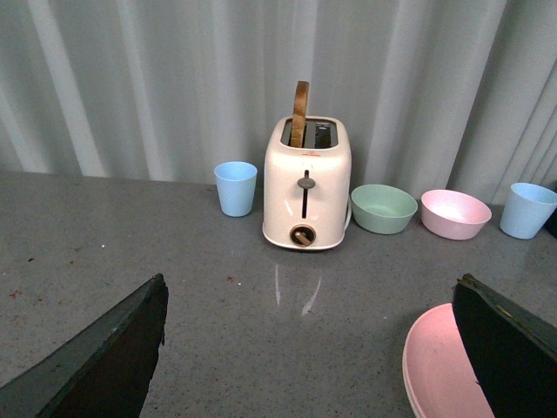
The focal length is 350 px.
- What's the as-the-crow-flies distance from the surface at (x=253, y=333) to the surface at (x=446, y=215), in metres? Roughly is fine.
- Best guess: 0.46 m.
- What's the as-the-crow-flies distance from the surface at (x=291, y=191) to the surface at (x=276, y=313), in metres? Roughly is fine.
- Best guess: 0.17 m.
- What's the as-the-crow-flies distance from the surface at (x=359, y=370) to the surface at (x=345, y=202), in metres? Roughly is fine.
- Best guess: 0.24 m.
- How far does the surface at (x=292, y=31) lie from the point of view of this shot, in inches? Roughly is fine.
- Approximately 24 in.
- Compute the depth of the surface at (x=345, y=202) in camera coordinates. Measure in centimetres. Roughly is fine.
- Roughly 53 cm.
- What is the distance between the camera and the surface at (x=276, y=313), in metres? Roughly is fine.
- It's 0.46 m away.
